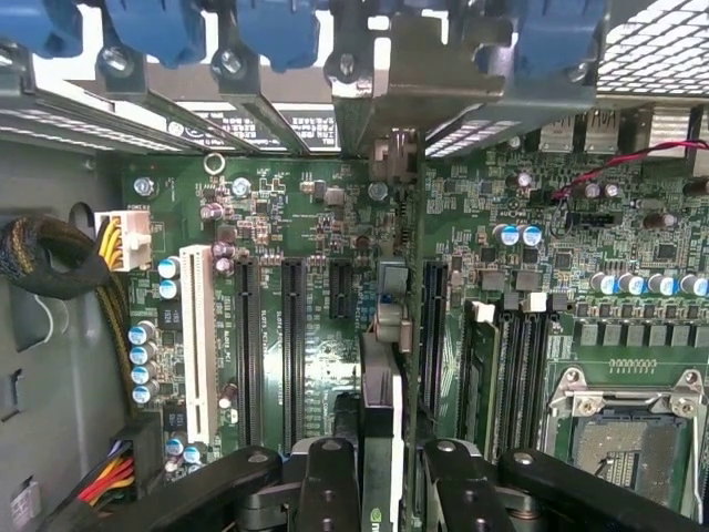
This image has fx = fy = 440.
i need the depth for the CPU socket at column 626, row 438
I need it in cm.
Estimated at 20.3 centimeters.
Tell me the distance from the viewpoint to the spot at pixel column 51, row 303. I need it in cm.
The spot at pixel column 51, row 303 sits about 14.9 centimeters away.
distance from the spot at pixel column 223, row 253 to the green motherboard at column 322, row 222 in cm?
roughly 4.4 centimeters
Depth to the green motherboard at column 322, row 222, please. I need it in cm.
Estimated at 18.9 centimeters.
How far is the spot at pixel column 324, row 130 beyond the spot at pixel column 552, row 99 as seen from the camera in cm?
The gap is 10.8 centimeters.
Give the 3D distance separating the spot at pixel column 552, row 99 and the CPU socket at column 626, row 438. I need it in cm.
I'd say 19.1 centimeters.
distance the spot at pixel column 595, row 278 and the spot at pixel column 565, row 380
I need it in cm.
My estimate is 4.9 centimeters.
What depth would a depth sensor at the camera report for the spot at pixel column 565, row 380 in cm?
That's 20.0 centimeters.
